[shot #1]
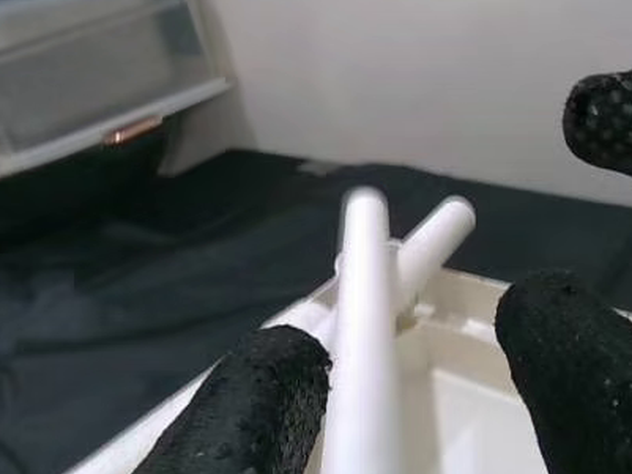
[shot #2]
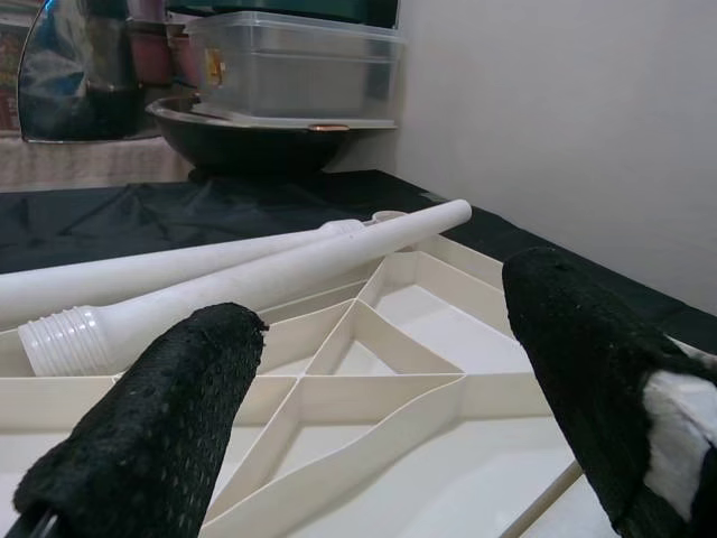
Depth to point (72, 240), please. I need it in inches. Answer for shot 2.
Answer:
about 16.9 inches
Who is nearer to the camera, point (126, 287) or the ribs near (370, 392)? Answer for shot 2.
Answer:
the ribs near (370, 392)
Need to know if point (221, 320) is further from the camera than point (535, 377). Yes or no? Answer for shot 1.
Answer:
yes
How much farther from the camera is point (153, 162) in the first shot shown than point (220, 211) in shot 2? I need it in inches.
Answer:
7.9 inches
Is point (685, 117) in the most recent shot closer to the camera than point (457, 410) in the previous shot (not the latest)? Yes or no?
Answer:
no
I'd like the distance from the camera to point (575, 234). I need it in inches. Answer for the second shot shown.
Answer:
about 21.8 inches
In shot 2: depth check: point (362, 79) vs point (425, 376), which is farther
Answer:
point (362, 79)
